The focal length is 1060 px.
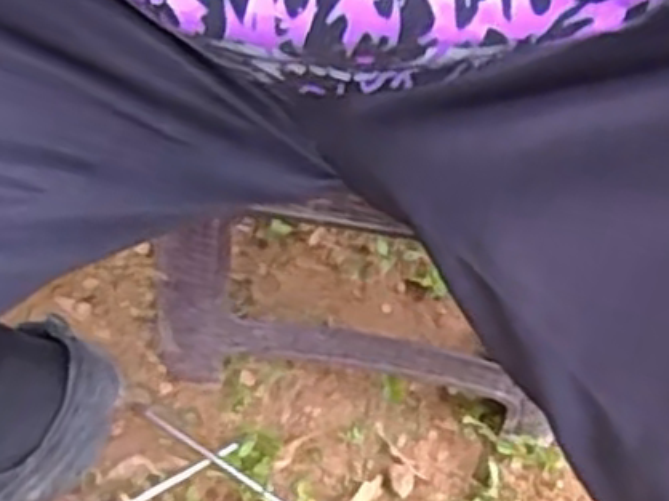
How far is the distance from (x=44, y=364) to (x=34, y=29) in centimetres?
32.6

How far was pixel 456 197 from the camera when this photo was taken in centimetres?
40.1

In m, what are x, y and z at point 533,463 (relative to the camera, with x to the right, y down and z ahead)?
(0.141, 0.152, 0.762)

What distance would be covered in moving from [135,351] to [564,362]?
0.452 meters

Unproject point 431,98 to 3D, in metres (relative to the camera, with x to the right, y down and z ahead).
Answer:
(0.035, -0.056, 0.397)

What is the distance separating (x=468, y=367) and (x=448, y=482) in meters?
0.096

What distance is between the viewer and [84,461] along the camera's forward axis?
2.415 feet

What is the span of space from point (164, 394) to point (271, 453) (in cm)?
9.2

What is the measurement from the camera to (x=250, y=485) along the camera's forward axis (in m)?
0.739

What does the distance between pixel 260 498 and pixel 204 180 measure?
1.158ft

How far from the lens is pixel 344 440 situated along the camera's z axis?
2.515 feet

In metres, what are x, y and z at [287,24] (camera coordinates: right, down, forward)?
(-0.013, -0.062, 0.293)

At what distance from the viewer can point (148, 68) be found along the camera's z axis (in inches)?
16.37

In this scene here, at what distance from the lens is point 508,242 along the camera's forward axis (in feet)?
1.290

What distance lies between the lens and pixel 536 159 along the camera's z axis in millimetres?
381

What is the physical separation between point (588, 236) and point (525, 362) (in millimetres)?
67

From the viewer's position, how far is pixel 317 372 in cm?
79.3

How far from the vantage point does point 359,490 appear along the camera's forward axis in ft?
2.457
